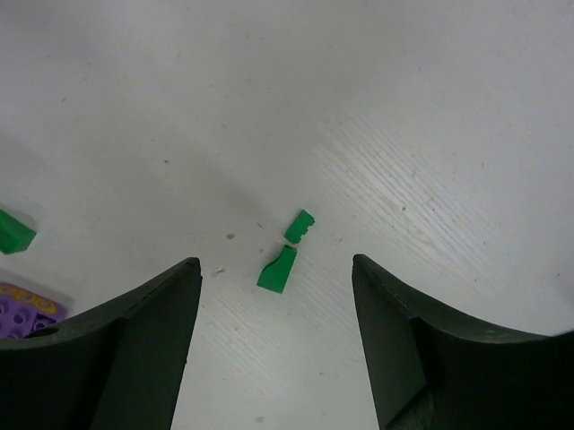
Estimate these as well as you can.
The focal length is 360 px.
In image terms, is the needed movement of the purple lego seen at column 27, row 313 to the left or to the right to align it with the gripper? -> right
With a reach of 0.06 meters from the fingertips, would the gripper be able to touch the green lego seen at column 273, row 277 without moving the arm? -> no
